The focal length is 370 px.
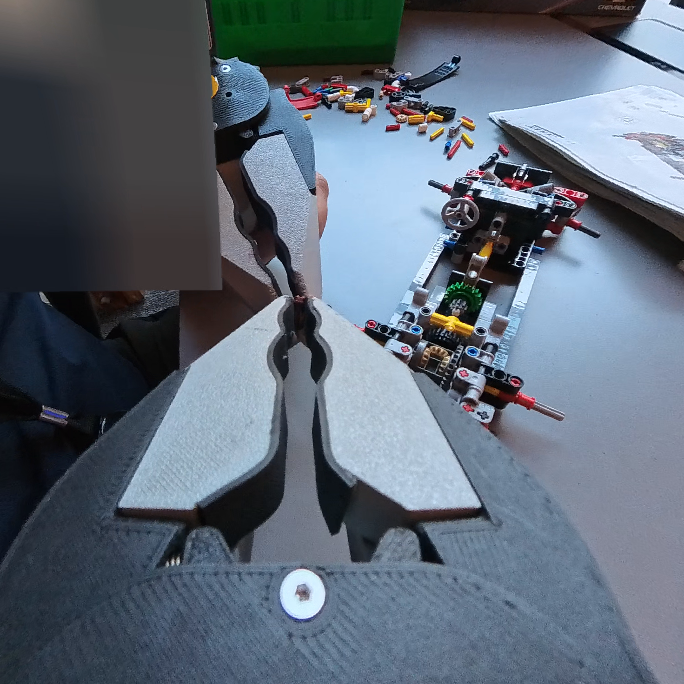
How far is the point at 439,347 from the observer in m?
0.222

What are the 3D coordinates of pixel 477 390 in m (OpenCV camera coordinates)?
(0.067, 0.025, 0.201)

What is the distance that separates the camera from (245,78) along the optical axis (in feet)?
0.627

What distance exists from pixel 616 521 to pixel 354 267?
0.210 m

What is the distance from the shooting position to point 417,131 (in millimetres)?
414

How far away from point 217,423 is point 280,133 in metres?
0.163

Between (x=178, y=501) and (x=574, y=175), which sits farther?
(x=574, y=175)

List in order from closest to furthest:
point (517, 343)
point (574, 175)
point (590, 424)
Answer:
1. point (590, 424)
2. point (517, 343)
3. point (574, 175)

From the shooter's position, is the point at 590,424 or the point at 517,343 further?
the point at 517,343

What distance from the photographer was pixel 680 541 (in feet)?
0.621

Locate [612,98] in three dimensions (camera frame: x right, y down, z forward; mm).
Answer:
(292, -267, 445)

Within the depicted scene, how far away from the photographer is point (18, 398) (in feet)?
0.587

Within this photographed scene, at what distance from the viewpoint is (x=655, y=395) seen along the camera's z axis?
233mm

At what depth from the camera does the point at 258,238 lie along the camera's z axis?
207 millimetres

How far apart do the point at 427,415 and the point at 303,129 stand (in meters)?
0.164

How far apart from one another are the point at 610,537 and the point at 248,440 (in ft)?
0.636

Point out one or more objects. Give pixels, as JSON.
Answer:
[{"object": "toy car chassis", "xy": [477, 315]}]

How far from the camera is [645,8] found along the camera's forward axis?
62.4cm
